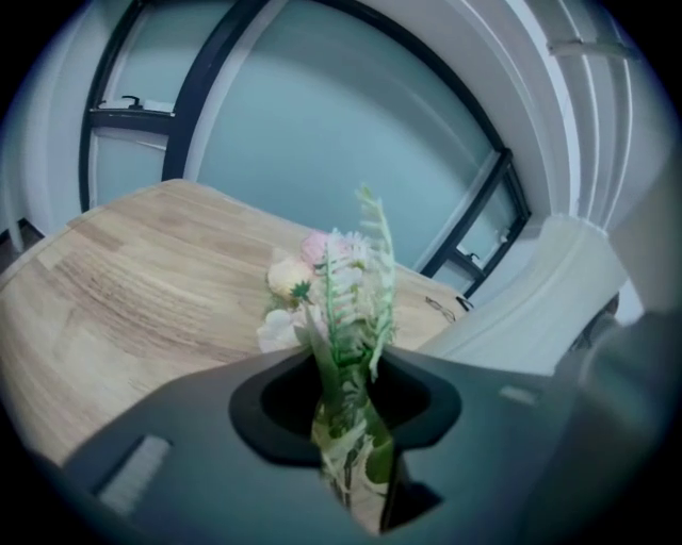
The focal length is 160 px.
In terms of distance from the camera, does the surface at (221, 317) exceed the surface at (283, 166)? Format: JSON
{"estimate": false}
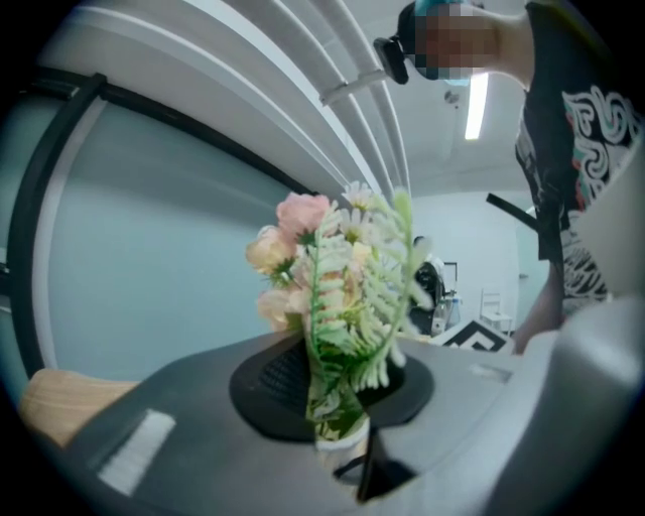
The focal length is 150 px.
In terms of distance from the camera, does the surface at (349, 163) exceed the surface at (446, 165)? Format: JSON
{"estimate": false}
